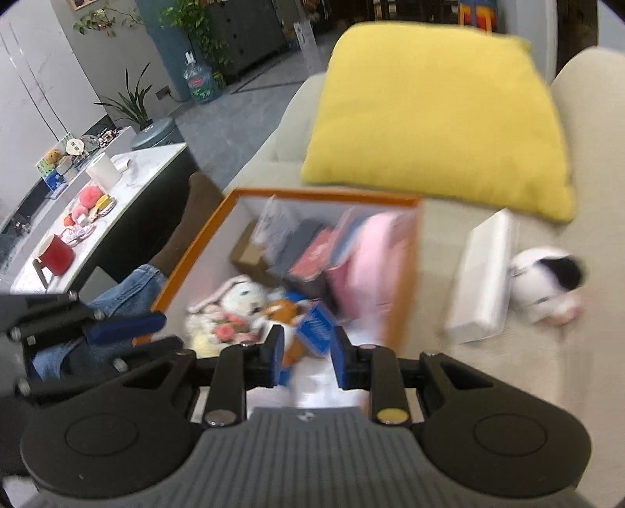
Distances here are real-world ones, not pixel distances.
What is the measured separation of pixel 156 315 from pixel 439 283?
31.6cm

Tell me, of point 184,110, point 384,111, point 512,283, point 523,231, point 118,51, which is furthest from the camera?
point 184,110

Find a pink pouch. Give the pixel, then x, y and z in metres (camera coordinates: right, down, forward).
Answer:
[375, 266], at (0.053, 0.004, 0.218)

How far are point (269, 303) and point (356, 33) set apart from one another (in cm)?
54.4

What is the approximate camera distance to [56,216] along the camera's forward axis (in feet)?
4.96

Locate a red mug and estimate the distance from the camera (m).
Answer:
(57, 254), 0.586 m

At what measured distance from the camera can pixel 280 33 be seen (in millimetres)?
2976

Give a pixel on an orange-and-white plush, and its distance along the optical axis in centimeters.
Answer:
(281, 309), 28.6 centimeters

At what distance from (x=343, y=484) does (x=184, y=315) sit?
295 millimetres

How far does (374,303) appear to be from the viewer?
239 millimetres

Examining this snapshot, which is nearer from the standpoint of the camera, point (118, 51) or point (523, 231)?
point (523, 231)

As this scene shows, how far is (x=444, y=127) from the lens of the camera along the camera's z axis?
0.36 m

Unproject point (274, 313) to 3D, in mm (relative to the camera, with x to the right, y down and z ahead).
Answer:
(-32, 53, 285)

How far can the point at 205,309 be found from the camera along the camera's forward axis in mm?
297

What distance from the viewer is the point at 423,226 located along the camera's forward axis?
39.7cm

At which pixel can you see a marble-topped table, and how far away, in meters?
[149,164], 0.868 meters

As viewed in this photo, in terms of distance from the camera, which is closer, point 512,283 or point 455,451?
point 455,451

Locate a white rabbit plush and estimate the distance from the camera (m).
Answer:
(242,295), 0.310 m

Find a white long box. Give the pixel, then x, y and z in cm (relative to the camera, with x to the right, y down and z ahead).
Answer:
[484,281], at (18.5, 2.2, 26.2)

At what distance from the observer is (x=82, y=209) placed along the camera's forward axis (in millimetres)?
772

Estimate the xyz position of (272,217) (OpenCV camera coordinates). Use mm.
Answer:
(-36, -45, 303)

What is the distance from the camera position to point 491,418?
4.8 centimetres

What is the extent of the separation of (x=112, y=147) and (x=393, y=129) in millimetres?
2286
